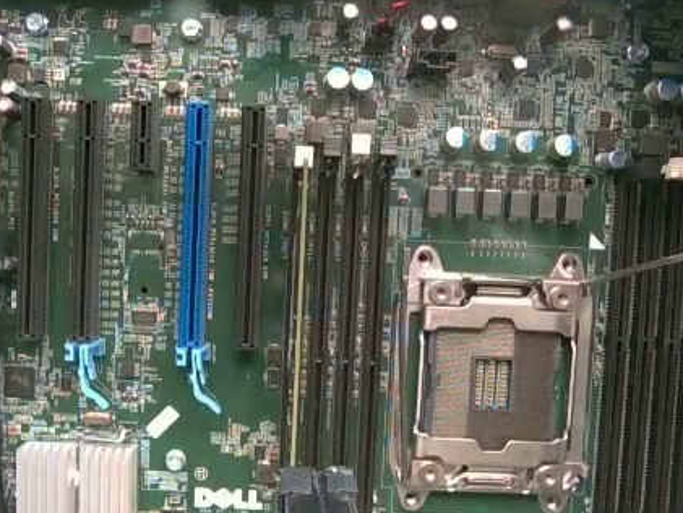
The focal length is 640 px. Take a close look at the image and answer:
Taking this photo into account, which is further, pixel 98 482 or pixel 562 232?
pixel 562 232

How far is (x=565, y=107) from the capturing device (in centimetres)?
25.6

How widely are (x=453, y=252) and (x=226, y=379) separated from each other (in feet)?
0.330

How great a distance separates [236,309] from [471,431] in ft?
0.335

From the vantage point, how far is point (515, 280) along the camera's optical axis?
24.9 centimetres

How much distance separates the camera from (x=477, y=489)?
0.249 m

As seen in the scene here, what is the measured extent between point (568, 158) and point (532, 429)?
106 millimetres

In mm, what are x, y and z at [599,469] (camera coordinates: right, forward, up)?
(101, 257, -84)

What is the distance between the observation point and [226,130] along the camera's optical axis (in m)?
0.243

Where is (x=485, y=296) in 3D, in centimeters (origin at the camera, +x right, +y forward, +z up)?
(5.4, 24.9, -1.5)

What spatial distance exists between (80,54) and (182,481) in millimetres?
169

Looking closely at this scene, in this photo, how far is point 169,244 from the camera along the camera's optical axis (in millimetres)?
241

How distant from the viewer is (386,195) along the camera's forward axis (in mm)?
244

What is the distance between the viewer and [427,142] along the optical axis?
0.251 meters

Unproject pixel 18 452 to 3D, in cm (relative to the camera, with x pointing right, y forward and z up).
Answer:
(-12.1, 22.7, -7.4)

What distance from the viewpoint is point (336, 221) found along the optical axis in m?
0.246

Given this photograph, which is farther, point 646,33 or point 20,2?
point 646,33

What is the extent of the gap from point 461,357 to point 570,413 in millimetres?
47

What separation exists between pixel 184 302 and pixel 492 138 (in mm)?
129

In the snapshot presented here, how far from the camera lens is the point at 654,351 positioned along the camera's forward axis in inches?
10.24

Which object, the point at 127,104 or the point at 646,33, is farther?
the point at 646,33
